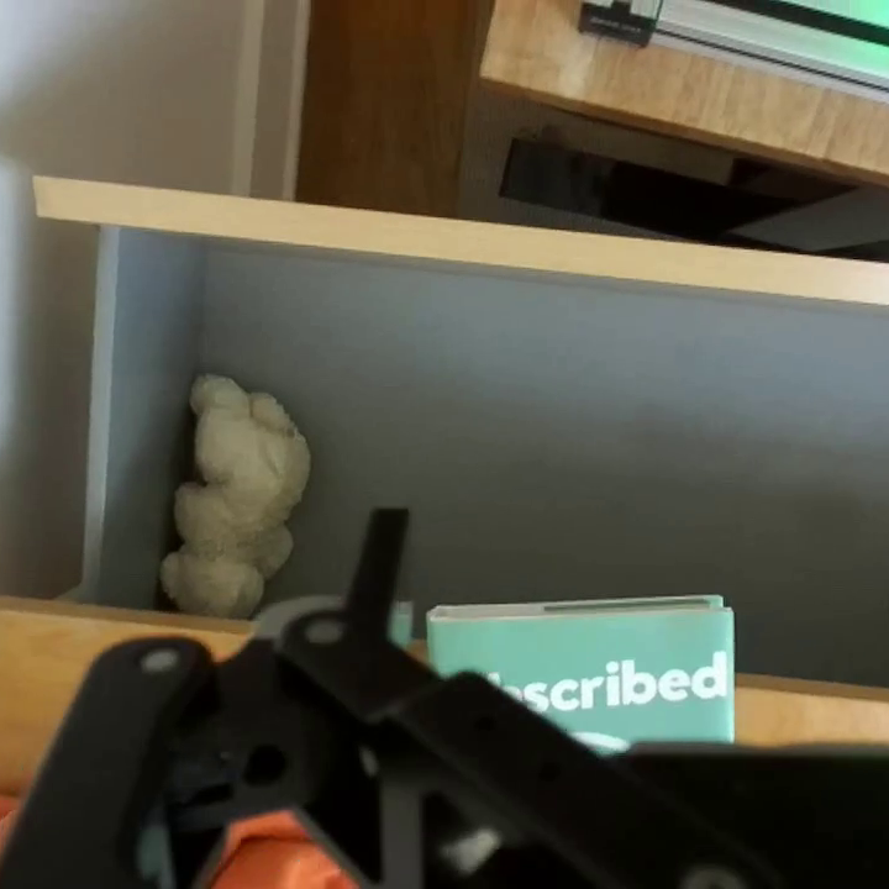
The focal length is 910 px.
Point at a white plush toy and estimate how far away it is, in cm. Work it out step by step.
Position in the image: (240, 494)
Edges: (177, 489), (292, 509)
Size in the image = sqrt((292 - 177)**2 + (509 - 489)**2) = 117 px
Real size ~ 8.8 cm
Distance from the camera = focal length * real size / size in the image = 910 * 8.8 / 117 = 68.4 cm
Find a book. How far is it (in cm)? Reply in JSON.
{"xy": [582, 672], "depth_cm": 47.9}
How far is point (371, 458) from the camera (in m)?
0.73
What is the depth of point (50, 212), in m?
0.53
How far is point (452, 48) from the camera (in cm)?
121.4
